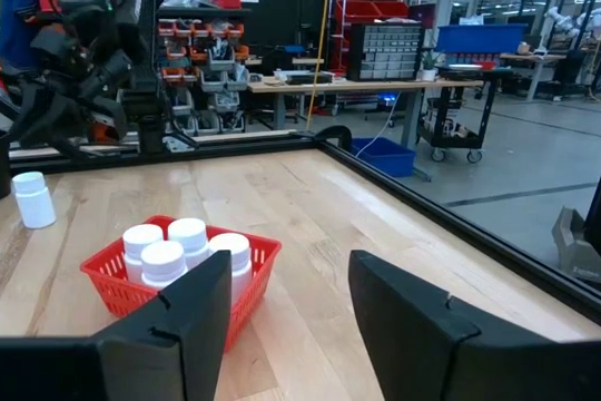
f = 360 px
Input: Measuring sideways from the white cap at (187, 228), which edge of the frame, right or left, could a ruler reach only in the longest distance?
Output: right
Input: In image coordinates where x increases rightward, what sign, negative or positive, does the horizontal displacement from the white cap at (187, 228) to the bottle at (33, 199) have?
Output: negative
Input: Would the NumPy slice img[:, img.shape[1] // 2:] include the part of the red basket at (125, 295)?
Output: no
